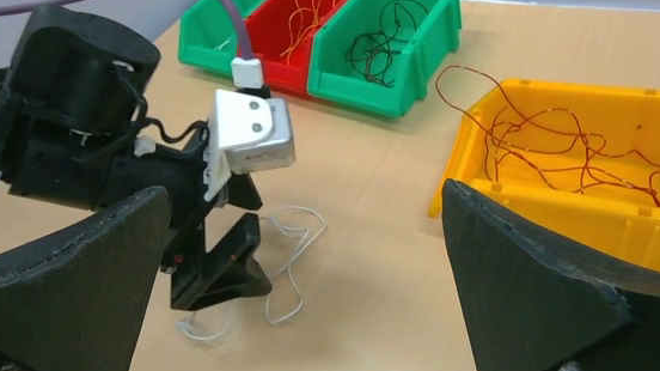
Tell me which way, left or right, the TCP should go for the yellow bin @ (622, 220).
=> Confirmed: right.
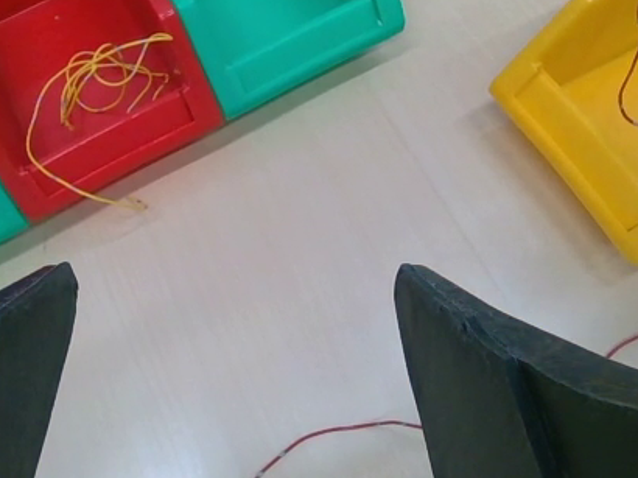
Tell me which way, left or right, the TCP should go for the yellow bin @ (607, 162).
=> Confirmed: right.
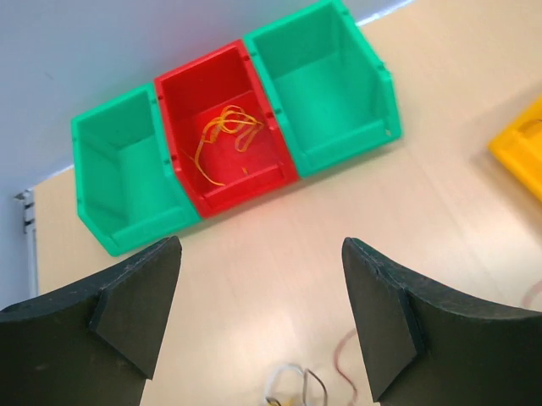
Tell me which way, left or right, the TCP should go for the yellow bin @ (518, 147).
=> Confirmed: right.
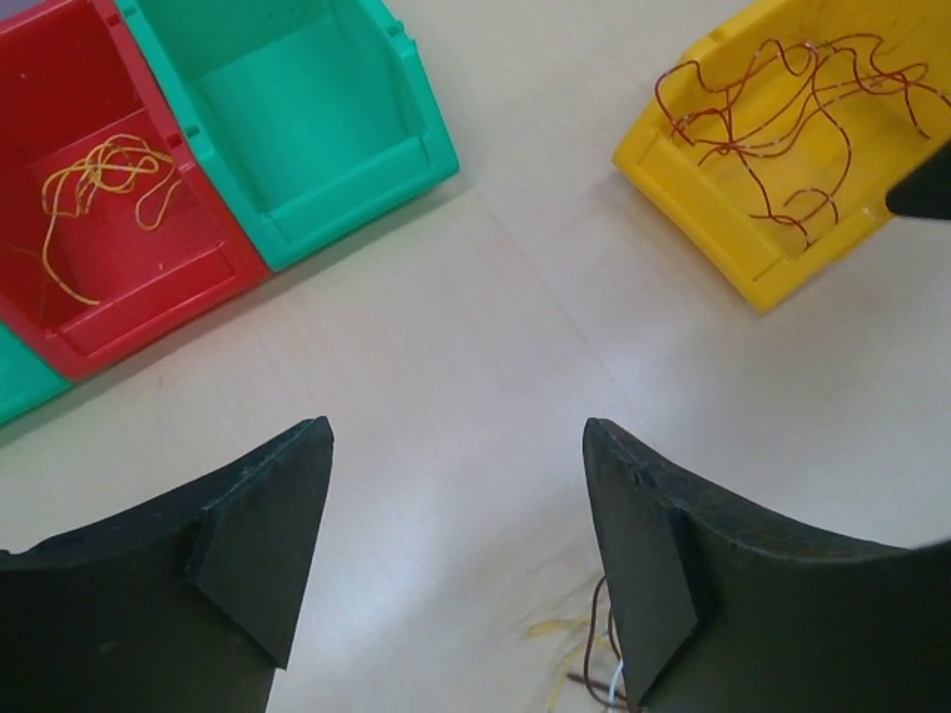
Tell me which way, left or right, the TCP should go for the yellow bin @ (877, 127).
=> Confirmed: right.
